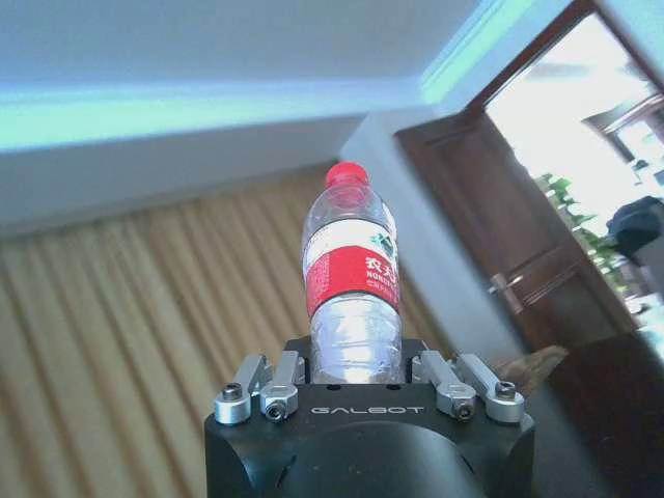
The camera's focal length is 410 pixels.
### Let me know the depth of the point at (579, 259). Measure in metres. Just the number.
2.544

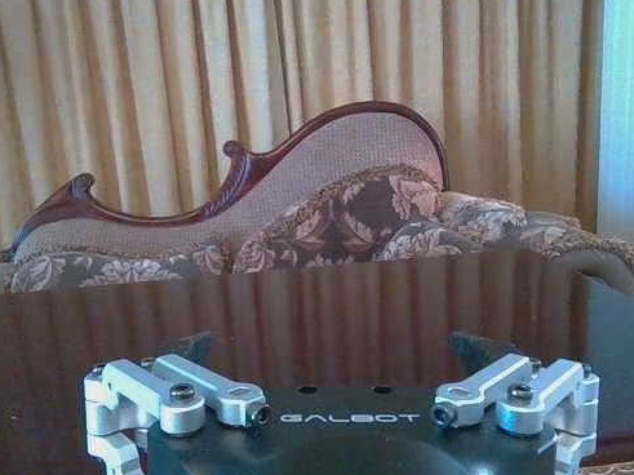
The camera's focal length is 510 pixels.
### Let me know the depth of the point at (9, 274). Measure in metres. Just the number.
1.646

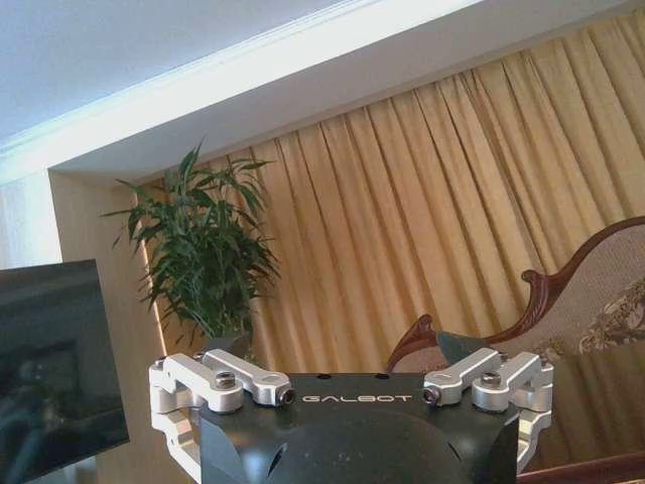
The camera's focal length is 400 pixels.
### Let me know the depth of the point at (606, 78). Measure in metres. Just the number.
2.548

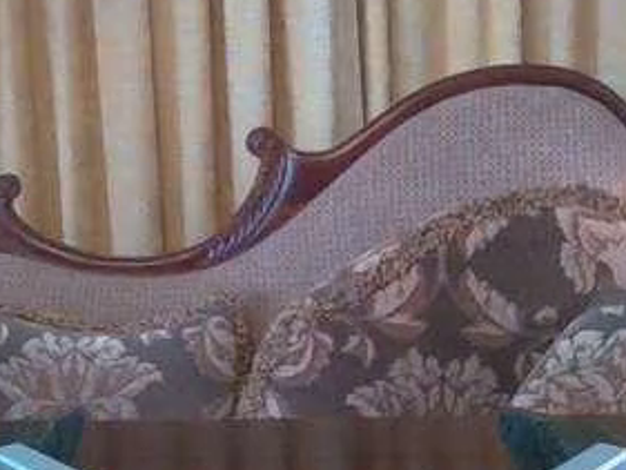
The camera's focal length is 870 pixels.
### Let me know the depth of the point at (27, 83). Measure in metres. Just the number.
2.307

